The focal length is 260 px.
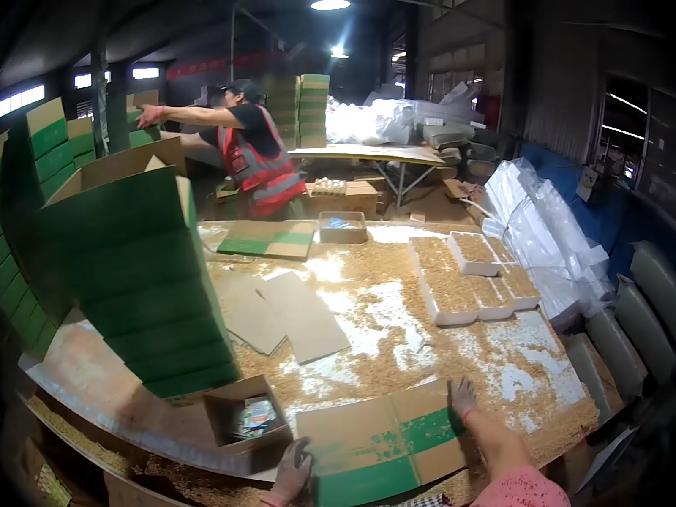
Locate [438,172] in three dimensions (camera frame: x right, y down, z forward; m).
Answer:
(1.413, -1.125, 3.307)

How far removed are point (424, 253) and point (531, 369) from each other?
670 mm

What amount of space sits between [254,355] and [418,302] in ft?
2.01

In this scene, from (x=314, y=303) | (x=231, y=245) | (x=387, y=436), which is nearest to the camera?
(x=387, y=436)

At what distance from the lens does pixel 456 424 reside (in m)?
0.52

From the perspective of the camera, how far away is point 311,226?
4.376ft

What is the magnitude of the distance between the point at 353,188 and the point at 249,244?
4.026 ft

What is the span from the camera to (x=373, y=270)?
1.10m

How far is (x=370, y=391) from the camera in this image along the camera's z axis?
645 millimetres

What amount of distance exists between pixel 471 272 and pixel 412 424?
65.6cm

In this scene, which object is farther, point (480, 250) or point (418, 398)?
point (480, 250)

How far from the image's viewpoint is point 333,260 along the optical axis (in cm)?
114.4

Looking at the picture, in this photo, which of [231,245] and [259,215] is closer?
[231,245]

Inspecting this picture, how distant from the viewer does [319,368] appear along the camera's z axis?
0.71 m

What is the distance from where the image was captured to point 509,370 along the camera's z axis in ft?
2.21

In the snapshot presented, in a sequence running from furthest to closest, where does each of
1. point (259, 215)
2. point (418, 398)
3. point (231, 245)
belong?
point (259, 215)
point (231, 245)
point (418, 398)

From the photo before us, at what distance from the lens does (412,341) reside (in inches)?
31.28

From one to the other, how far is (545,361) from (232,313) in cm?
117.6

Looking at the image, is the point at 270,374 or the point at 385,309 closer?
the point at 270,374

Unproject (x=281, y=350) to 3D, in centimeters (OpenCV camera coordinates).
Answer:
(-17.1, 29.6, 74.1)

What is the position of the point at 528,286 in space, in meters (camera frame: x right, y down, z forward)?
(0.832, 0.149, 0.903)

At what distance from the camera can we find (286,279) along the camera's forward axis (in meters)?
1.02

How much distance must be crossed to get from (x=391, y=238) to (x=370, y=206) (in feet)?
3.20
